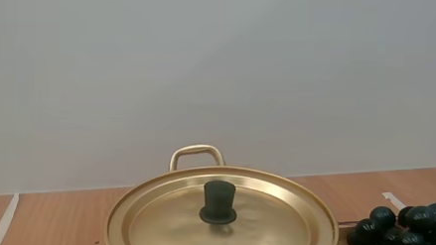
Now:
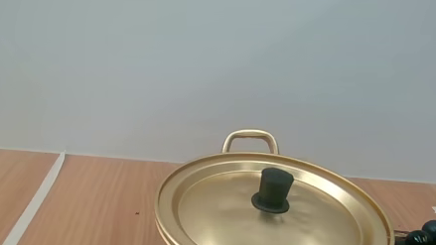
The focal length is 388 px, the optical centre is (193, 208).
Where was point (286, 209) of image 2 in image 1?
[234, 218]
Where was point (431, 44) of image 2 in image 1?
[353, 41]
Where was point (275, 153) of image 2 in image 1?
[220, 164]
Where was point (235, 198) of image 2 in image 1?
[184, 216]
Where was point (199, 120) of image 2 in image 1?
[147, 142]
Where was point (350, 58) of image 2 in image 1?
[281, 63]
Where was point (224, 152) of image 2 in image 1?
[171, 171]
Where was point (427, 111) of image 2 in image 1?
[362, 104]
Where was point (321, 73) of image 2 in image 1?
[257, 82]
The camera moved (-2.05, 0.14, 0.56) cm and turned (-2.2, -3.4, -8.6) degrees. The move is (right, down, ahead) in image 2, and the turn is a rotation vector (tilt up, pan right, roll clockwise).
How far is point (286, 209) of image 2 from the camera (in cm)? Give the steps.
Match in image 1: (234, 218)
Lens distortion: small
Corrected for the turn = (234, 218) rotated by (2.2, 3.4, 8.6) degrees = (256, 211)
Parallax in x = 256 - 286 = -30 px
Pixels from centre = 256 - 193 = 63 px
Depth = (focal length · move right - pixels from centre · move ahead) / parallax = (388 · (-2.05) - 63 · 0.56) / (-30) = (-795.4 - 35.28) / (-30) = -830.68 / (-30) = 27.7 cm
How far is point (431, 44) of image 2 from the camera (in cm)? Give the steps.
Match in image 1: (353, 41)
Lens distortion: small
Corrected for the turn = (353, 41) rotated by (2.2, 3.4, 8.6) degrees = (409, 47)
Parallax in x = 409 - 431 = -22 px
Pixels from centre = 409 - 193 = 216 px
Depth = (focal length · move right - pixels from centre · move ahead) / parallax = (388 · (-2.05) - 216 · 0.56) / (-22) = (-795.4 - 120.96) / (-22) = -916.36 / (-22) = 41.7 cm
